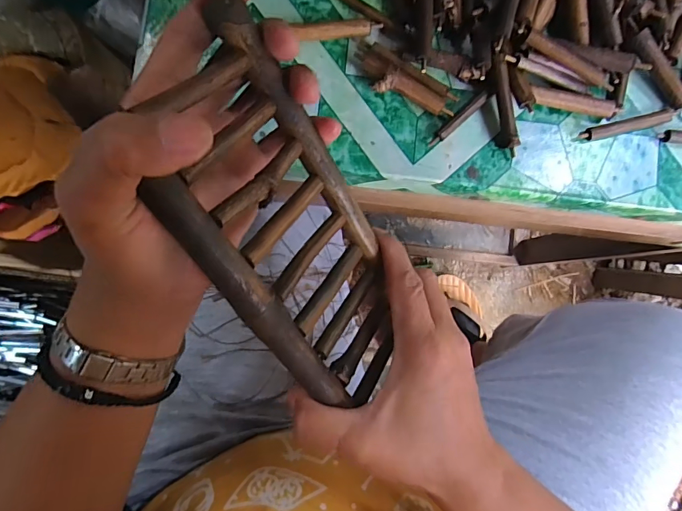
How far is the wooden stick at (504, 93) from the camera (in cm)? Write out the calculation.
Opposite edges: (502, 52), (508, 149)
True size: about 6.7 cm
Size in pixels = sqrt((508 - 502)^2 + (149 - 52)^2) = 97 px
Focal length: about 430 px
Depth = focal length * true size / size in pixels = 430 * 6.7 / 97 = 29.7 cm
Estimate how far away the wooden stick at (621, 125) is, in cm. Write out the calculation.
Opposite edges: (576, 138), (676, 114)
True size: about 7.4 cm
Size in pixels = sqrt((676 - 576)^2 + (138 - 114)^2) = 103 px
Depth = focal length * true size / size in pixels = 430 * 7.4 / 103 = 30.9 cm
